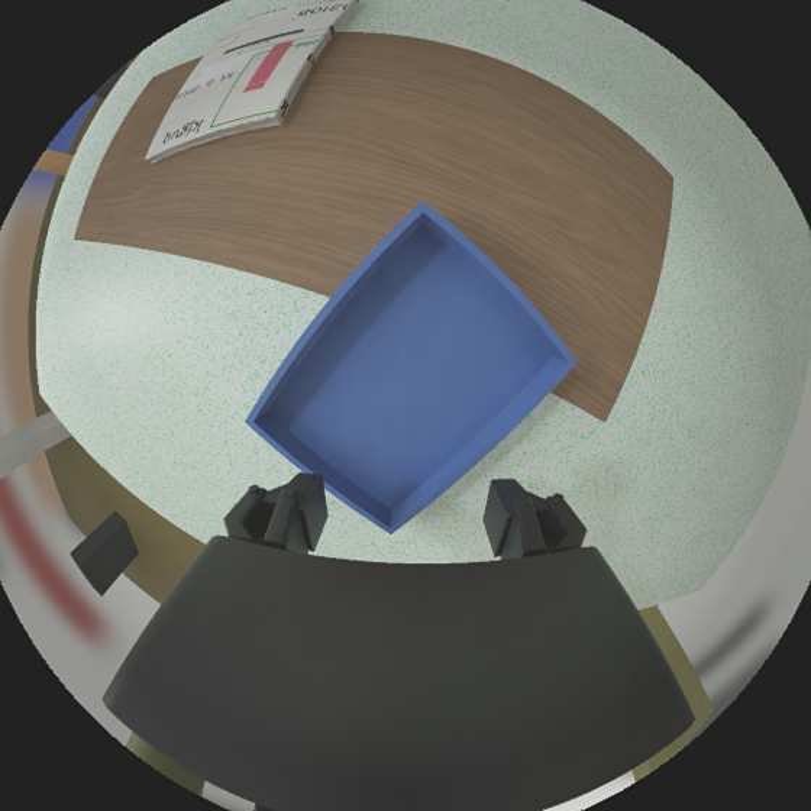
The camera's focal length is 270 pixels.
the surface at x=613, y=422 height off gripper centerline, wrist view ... Up by 1.6 cm
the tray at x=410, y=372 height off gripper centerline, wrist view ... Up by 4.7 cm
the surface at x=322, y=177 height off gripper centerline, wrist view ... Up by 16.6 cm
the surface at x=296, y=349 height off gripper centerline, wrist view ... Up by 6.3 cm
